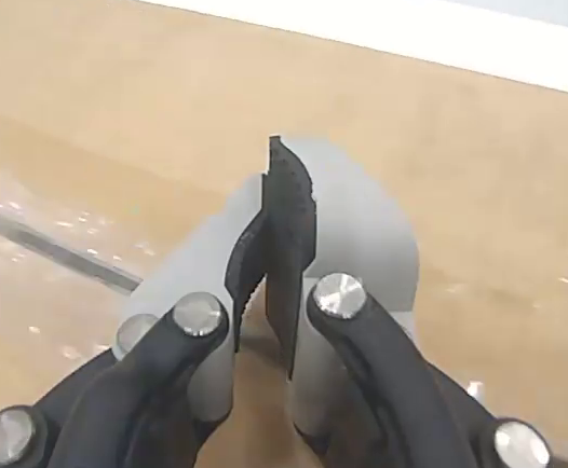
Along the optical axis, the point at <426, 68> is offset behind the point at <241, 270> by 8.5 cm.
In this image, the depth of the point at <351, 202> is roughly 10.1 cm.
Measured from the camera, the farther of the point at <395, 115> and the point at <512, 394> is the point at <395, 115>.
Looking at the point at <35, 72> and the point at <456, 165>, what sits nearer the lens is the point at <456, 165>.
